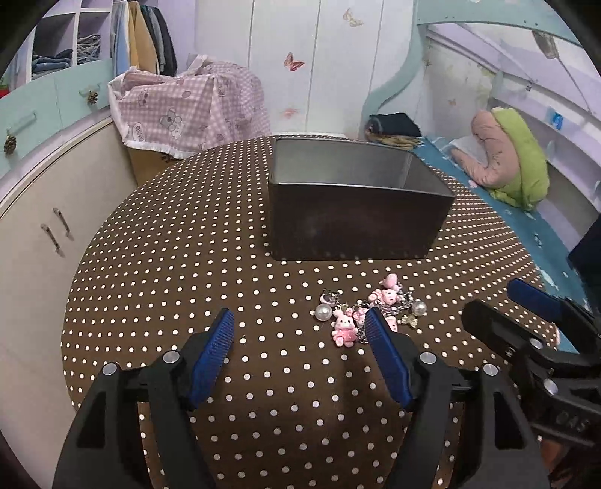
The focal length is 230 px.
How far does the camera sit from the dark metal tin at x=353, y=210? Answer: 15.5cm.
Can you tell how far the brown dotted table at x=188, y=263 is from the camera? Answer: 17.8cm.
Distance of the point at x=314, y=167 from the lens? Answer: 22.6cm.
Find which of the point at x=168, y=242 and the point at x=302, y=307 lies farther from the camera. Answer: The point at x=168, y=242.
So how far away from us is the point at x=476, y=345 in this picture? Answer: 13.4cm.
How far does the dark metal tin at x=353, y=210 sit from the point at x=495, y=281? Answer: 17.9cm.
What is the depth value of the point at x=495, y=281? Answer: 18.0cm.
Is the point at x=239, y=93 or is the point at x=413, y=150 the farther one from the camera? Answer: The point at x=413, y=150.
